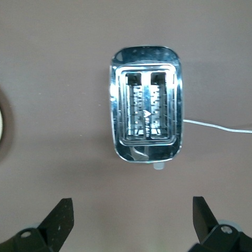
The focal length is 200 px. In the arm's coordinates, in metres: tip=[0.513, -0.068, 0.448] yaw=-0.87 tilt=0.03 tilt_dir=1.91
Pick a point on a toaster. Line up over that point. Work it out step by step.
Toaster: at (146, 104)
Spot straight below the gripper: (143, 141)
Error right in the picture ~ 0.007 m
Error up in the picture ~ 0.078 m
Picture right, in the arm's axes = (cos(yaw), sin(yaw)) = (cos(-0.87), sin(-0.87)) = (0.645, -0.764)
Picture up, in the arm's axes = (-sin(yaw), cos(yaw)) = (0.764, 0.645)
Move = error right * picture right + error up * picture up = 0.007 * (0.645, -0.764) + 0.078 * (0.764, 0.645) = (0.064, 0.045) m
Target = tip + move = (0.513, -0.068) + (0.064, 0.045) = (0.577, -0.023) m
Length of the move = sqrt(0.064**2 + 0.045**2) = 0.078 m
Already lined up (within 0.02 m)? 0.078 >= 0.02, so no
